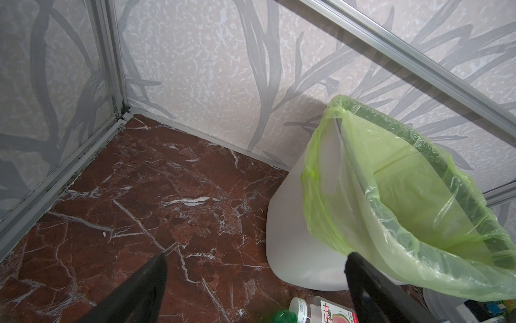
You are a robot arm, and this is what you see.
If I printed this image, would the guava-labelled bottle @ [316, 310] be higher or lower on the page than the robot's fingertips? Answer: lower
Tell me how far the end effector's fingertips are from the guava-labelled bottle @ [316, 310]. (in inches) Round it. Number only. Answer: 14
